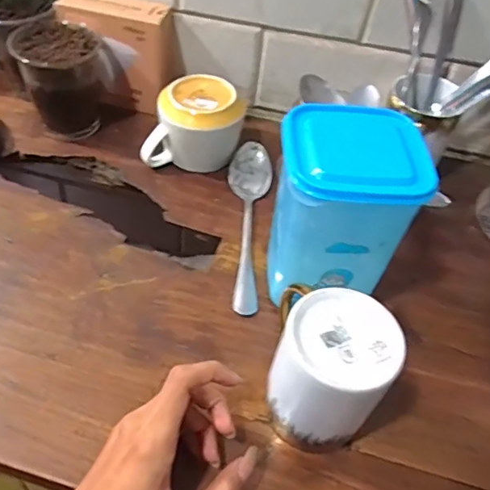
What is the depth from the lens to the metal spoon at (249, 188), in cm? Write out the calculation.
Edges: (249, 141), (249, 316)
Actual size across the view ≈ 16.9 cm
Size in pixels = 316 − 141 = 175 px
Focal length ≈ 500 px
Depth = focal length × actual size ÷ size in pixels = 500 × 16.9 ÷ 175 = 48.3 cm
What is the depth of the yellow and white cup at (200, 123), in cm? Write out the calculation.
Edges: (142, 143), (238, 143)
Actual size across the view ≈ 10.1 cm
Size in pixels = 238 − 142 = 96 px
Depth = focal length × actual size ÷ size in pixels = 500 × 10.1 ÷ 96 = 52.6 cm
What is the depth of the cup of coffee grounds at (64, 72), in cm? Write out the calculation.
Edges: (59, 20), (59, 137)
Actual size across the view ≈ 12.8 cm
Size in pixels = 137 − 20 = 117 px
Depth = focal length × actual size ÷ size in pixels = 500 × 12.8 ÷ 117 = 54.7 cm
